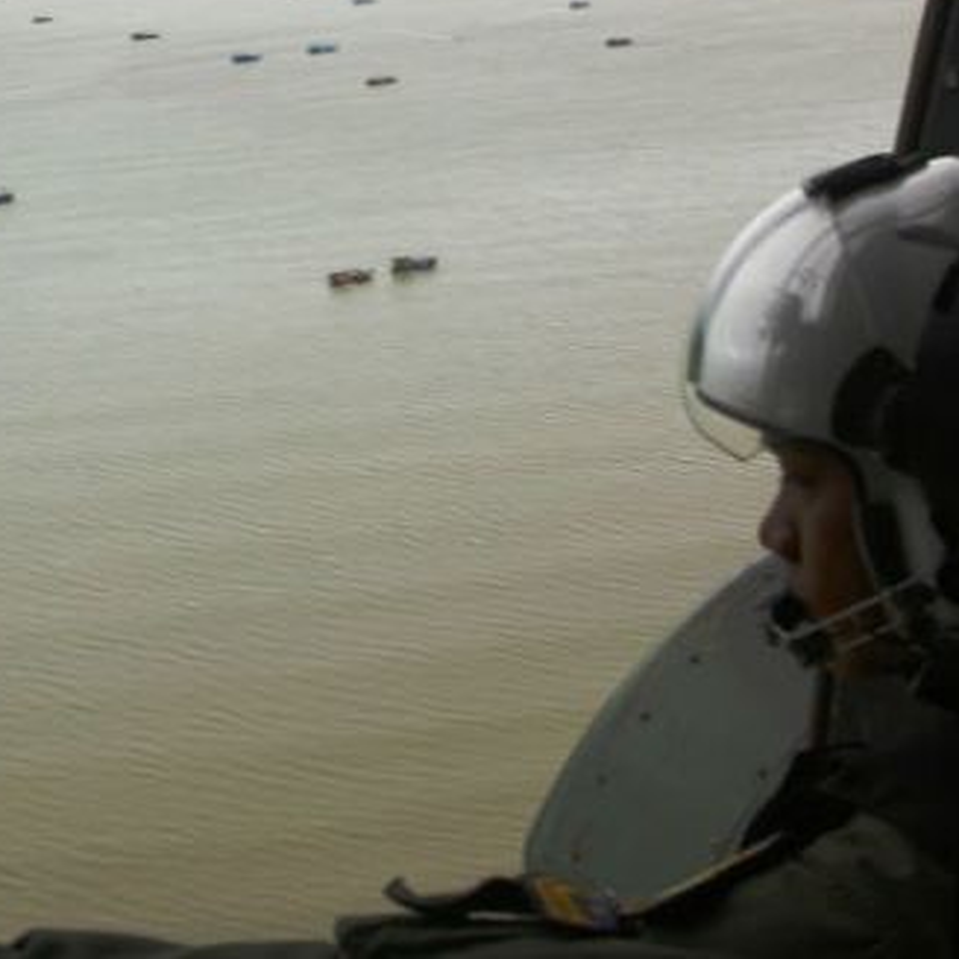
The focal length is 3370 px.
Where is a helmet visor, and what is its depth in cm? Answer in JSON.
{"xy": [775, 332], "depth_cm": 186.7}
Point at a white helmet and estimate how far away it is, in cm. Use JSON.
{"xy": [860, 350], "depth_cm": 181.6}
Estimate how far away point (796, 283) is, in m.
1.874
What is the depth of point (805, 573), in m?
1.822
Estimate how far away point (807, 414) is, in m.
1.830
